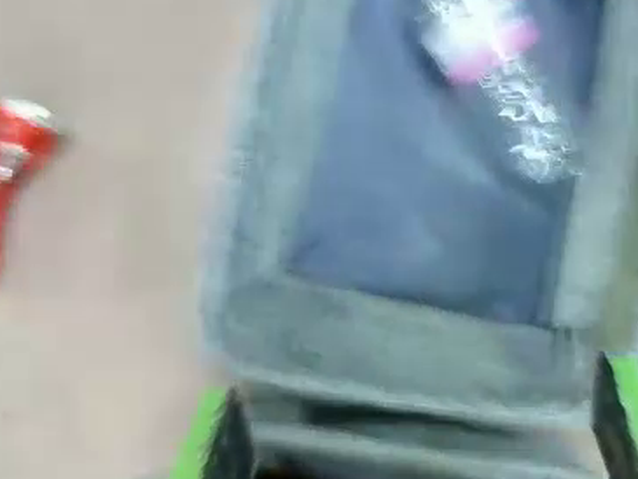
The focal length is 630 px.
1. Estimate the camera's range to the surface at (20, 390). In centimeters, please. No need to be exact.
38 centimeters from the camera.
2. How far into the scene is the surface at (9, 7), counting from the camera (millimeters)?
The depth is 378 millimeters.
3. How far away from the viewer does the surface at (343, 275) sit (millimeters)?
Looks like 371 millimeters.
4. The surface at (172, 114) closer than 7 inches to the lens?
no
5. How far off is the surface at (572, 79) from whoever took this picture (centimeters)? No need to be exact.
The camera is 37 centimeters from the surface at (572, 79).
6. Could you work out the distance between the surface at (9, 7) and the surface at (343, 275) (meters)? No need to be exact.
Close to 0.29 meters.
